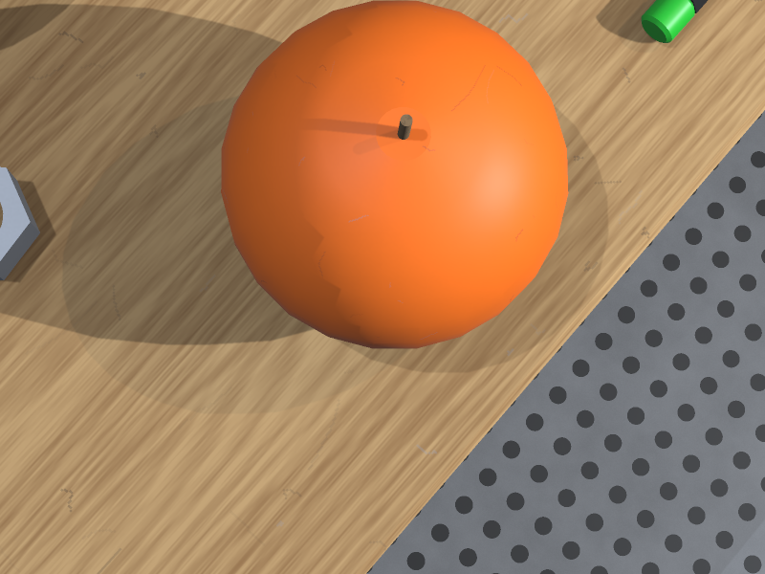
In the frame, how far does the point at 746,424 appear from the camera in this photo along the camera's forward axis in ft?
3.607

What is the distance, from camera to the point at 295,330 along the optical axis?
373 mm

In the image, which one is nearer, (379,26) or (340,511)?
(379,26)

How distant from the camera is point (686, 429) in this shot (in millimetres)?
1097

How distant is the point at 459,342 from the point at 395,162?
0.081 meters

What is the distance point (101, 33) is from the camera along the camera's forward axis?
38.3cm

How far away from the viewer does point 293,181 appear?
0.310 m

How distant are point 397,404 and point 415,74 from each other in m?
0.095

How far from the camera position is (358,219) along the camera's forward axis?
12.09 inches

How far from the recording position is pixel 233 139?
1.069 feet

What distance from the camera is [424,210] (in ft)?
1.005

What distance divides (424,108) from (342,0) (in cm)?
9.0

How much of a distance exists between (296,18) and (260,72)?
0.062m

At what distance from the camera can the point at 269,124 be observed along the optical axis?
31.5 centimetres

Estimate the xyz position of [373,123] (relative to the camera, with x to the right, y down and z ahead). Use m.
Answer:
(-0.002, -0.034, 0.307)

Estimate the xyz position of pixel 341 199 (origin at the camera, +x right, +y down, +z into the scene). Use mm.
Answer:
(-8, -18, 307)

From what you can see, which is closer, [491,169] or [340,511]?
[491,169]

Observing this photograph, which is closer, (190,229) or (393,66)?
(393,66)

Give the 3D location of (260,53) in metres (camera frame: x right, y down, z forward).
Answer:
(-0.031, -0.060, 0.384)

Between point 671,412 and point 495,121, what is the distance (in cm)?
81.9

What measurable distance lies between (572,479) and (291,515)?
0.745 metres
